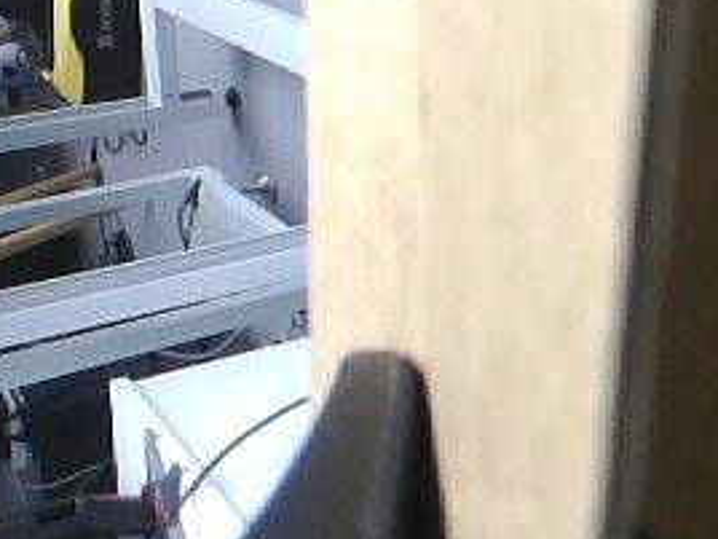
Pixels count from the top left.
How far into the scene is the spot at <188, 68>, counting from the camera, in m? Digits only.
3.50
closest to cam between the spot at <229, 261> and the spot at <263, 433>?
spot at <263, 433>
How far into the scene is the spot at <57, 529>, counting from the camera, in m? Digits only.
1.72
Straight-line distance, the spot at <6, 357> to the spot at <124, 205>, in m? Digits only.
1.33
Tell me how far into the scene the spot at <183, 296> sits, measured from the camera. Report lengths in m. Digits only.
2.28
